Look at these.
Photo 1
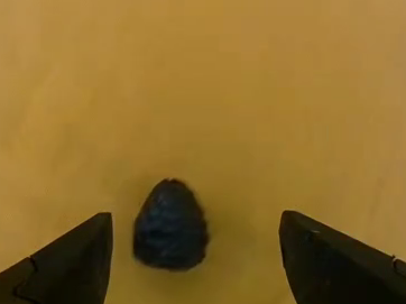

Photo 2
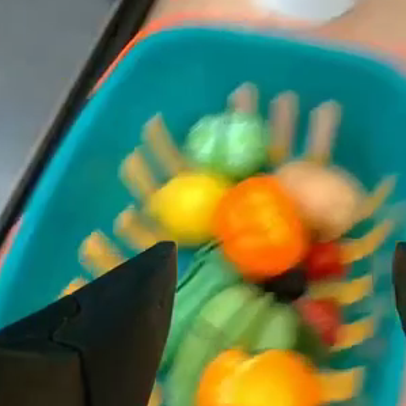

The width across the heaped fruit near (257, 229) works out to 0.043 meters.
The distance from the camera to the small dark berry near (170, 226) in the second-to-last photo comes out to 0.108 meters.
